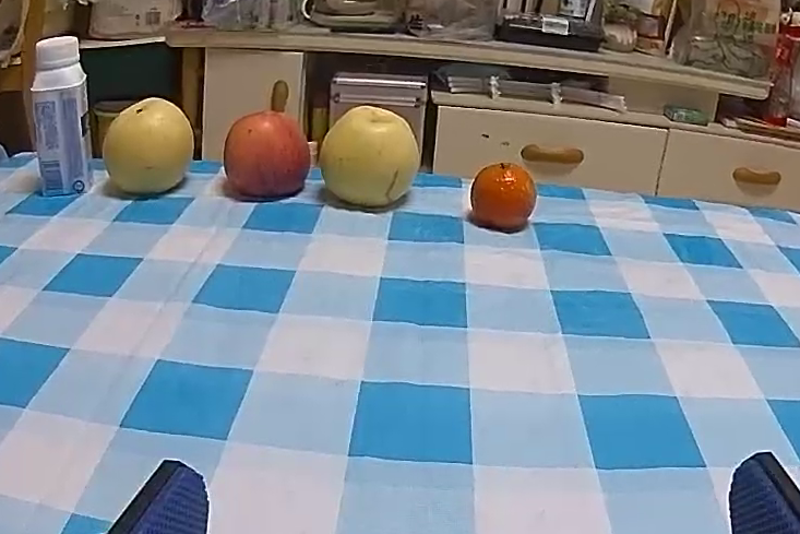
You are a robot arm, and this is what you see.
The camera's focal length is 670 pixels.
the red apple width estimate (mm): 70
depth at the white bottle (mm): 470
